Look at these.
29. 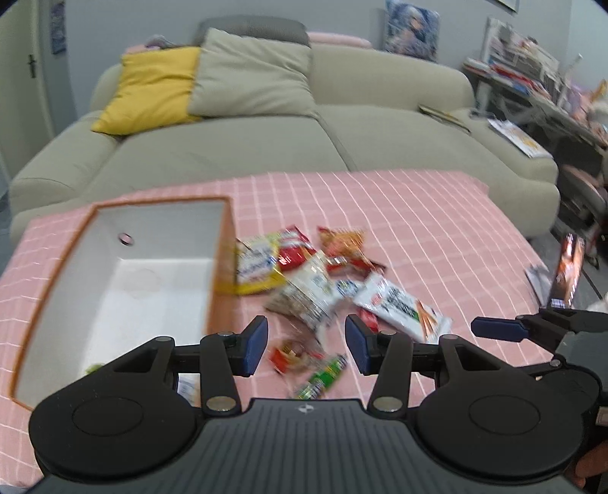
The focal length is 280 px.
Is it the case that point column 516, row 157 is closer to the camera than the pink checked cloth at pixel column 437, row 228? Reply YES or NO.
NO.
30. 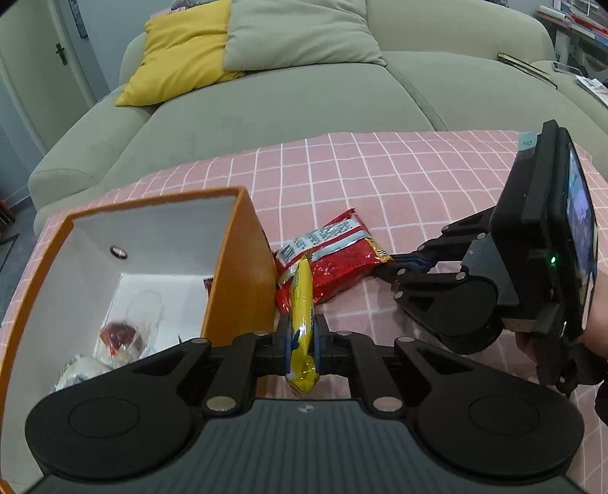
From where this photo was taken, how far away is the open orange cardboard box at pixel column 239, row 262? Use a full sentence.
The open orange cardboard box at pixel column 239, row 262 has a depth from the camera of 173 mm.
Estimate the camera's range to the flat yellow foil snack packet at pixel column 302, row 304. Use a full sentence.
In this image, the depth of the flat yellow foil snack packet at pixel column 302, row 304 is roughly 128 mm.
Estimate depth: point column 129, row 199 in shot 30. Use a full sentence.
The camera is separated from point column 129, row 199 in shot 30 by 404 mm.
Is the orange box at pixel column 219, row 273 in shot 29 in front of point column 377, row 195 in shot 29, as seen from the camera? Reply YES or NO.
YES.
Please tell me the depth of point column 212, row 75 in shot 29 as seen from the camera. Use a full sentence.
The range from the camera to point column 212, row 75 in shot 29 is 787 mm.
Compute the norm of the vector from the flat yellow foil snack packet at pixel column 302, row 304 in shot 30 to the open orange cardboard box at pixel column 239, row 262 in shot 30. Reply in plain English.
Straight-line distance, the flat yellow foil snack packet at pixel column 302, row 304 in shot 30 to the open orange cardboard box at pixel column 239, row 262 in shot 30: 62 mm.
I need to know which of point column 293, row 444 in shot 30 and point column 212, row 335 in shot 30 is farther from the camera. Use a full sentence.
Comparing point column 293, row 444 in shot 30 with point column 212, row 335 in shot 30, the object at greater depth is point column 212, row 335 in shot 30.
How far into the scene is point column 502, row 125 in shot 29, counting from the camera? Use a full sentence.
Point column 502, row 125 in shot 29 sits 995 mm from the camera.
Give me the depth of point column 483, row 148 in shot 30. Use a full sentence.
Measured from the camera, point column 483, row 148 in shot 30 is 376 mm away.
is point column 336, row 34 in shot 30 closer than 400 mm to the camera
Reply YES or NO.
NO.
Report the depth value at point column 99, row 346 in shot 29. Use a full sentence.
Measured from the camera, point column 99, row 346 in shot 29 is 290 mm away.
